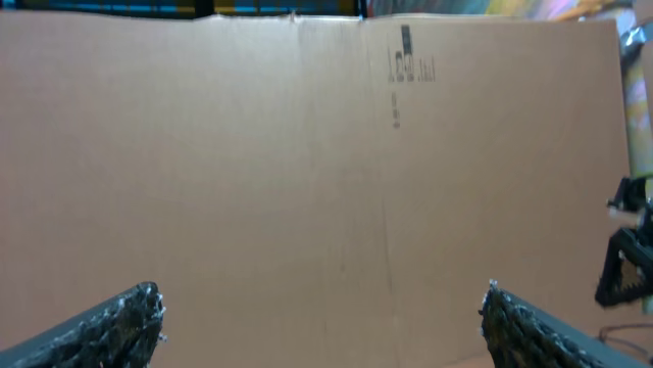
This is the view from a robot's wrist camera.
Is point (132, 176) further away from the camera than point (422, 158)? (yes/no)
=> No.
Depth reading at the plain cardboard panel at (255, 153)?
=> ~25.6 inches.
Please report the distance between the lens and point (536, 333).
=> ~2.9 inches.
